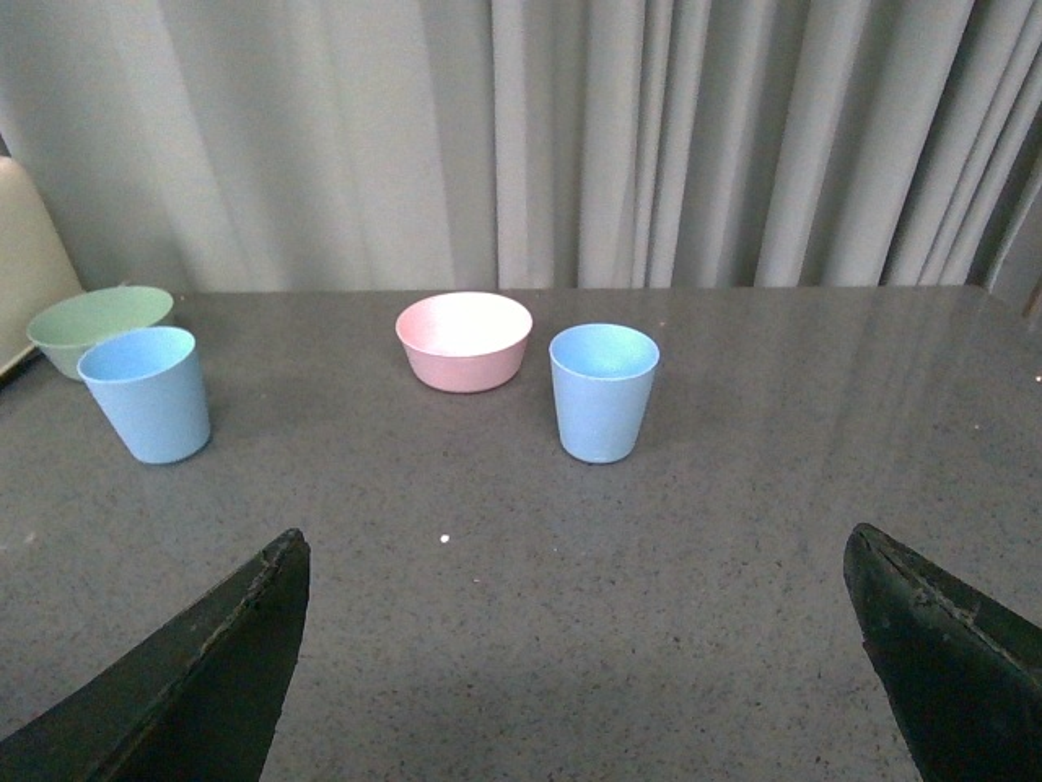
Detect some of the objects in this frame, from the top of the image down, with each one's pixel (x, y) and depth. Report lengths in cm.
- white curtain: [175, 144], 63.9 cm
- light green bowl: [64, 331], 60.7 cm
- pink bowl: [461, 341], 62.1 cm
- blue plastic cup: [603, 375], 49.7 cm
- blue plastic cup: [148, 385], 43.4 cm

